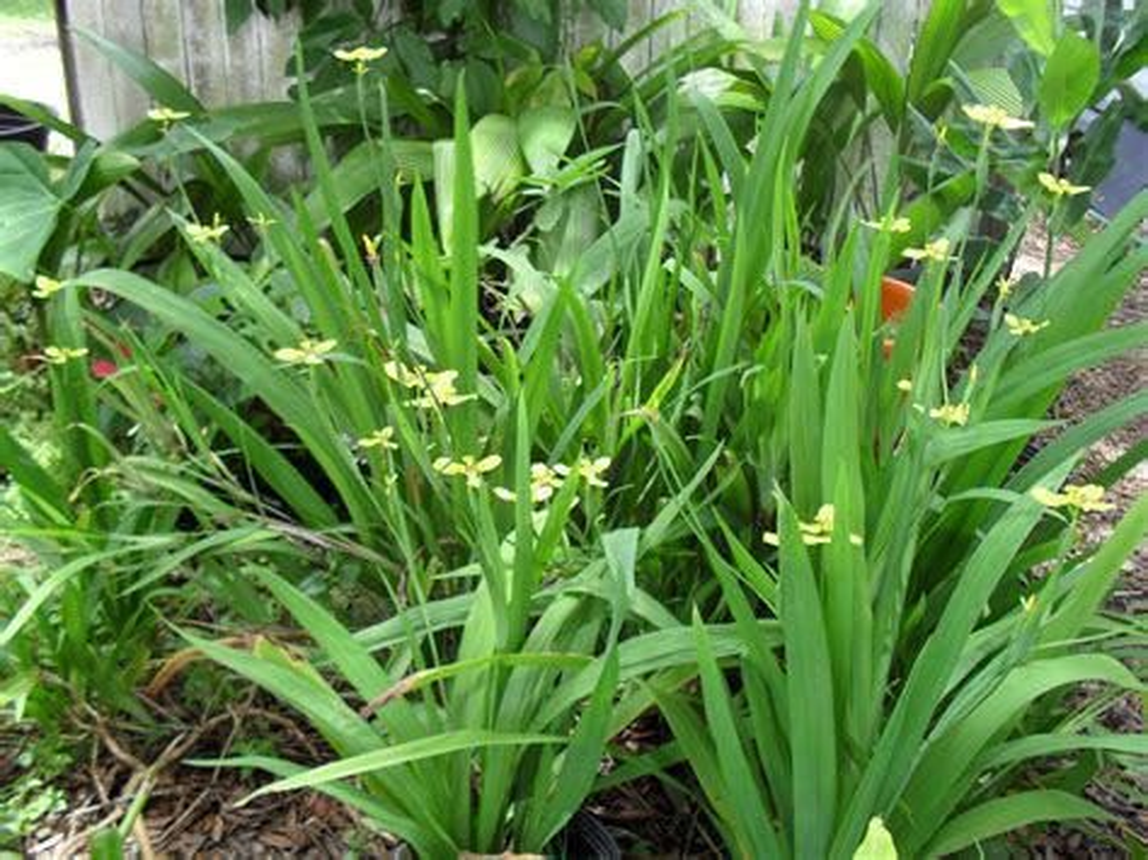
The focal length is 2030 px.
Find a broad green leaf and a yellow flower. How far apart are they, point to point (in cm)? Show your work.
Broad green leaf: at (405, 757), depth: about 136.9 cm
Yellow flower: at (814, 529), depth: about 137.9 cm
Offset across the image: about 31.7 cm
Depth offset = 137.9 - 136.9 = 1.0 cm
Straight-line distance = sqrt(offset across the image^2 + depth offset^2) = sqrt(31.7^2 + 1.0^2) = 31.7 cm
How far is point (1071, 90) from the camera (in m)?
1.823
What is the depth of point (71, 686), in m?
1.701
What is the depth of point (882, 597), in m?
1.439
